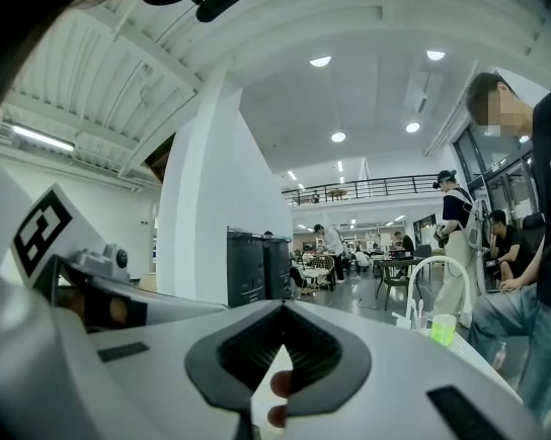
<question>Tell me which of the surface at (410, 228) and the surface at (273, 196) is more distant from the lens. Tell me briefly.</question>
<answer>the surface at (410, 228)</answer>
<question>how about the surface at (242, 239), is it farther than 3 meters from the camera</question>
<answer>No.</answer>
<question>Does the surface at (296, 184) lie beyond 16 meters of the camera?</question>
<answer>No.</answer>
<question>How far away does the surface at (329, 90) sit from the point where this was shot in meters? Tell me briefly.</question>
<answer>Somewhere near 3.79 meters.</answer>
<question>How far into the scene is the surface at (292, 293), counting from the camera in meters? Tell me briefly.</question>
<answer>About 2.17 meters from the camera.</answer>
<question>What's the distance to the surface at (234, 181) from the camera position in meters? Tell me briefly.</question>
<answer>Roughly 2.26 meters from the viewpoint.</answer>
